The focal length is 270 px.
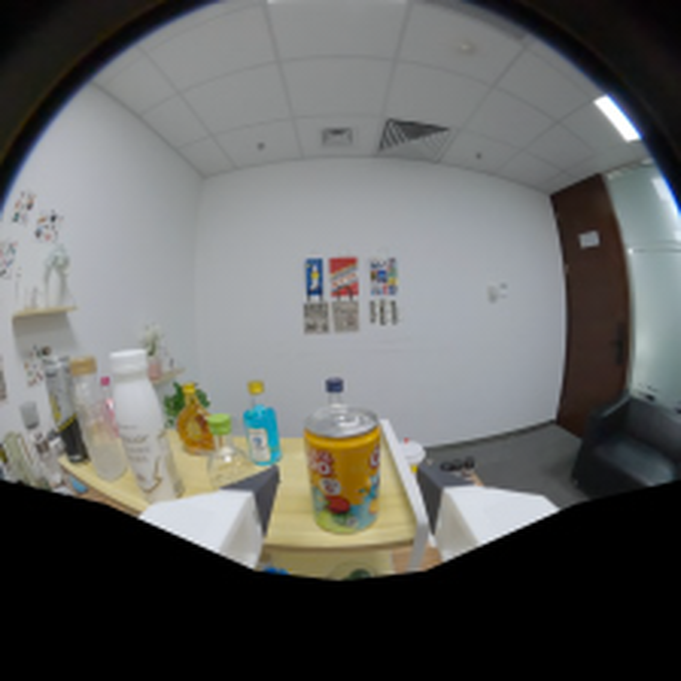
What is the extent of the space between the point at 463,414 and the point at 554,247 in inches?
78.67

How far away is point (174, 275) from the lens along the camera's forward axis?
5.364 feet

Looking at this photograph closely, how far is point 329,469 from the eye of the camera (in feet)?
0.53

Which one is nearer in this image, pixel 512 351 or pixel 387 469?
pixel 387 469

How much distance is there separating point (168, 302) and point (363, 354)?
4.912 ft

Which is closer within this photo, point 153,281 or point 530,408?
point 153,281

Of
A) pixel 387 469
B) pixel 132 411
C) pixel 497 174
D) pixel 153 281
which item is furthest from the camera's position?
pixel 497 174

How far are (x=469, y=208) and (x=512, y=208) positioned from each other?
533 mm

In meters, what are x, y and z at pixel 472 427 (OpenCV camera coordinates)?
(1.185, 0.762, 2.092)

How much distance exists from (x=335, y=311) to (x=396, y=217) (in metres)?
0.90

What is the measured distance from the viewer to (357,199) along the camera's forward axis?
6.221ft

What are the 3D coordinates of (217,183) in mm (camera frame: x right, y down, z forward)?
(-1095, -1411, 1860)

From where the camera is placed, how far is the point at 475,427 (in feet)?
6.86

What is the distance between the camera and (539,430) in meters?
2.09

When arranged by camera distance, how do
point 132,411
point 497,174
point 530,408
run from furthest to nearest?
point 530,408 > point 497,174 > point 132,411

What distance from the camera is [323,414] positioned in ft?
0.60

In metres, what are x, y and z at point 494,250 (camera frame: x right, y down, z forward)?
(1.336, -0.799, 1.938)

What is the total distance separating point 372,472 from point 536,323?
260.3 centimetres

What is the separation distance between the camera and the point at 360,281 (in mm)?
1959

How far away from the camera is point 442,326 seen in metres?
2.00

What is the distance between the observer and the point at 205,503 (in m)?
0.07

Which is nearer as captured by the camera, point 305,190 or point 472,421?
point 305,190

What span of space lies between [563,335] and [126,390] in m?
3.12
